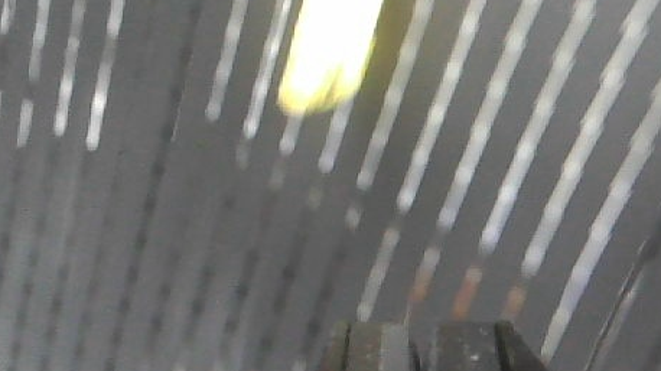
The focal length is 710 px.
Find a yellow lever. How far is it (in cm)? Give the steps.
Location: (342, 7)
Edges: (302, 3), (376, 25)
Size in the image = √((376 - 302)² + (25 - 3)²) = 77 px
Real size ≈ 2.3 cm
Distance = focal length × real size / size in the image = 710 × 2.3 / 77 = 21.2 cm
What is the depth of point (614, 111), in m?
0.22
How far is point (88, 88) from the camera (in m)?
0.28
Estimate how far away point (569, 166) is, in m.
0.23
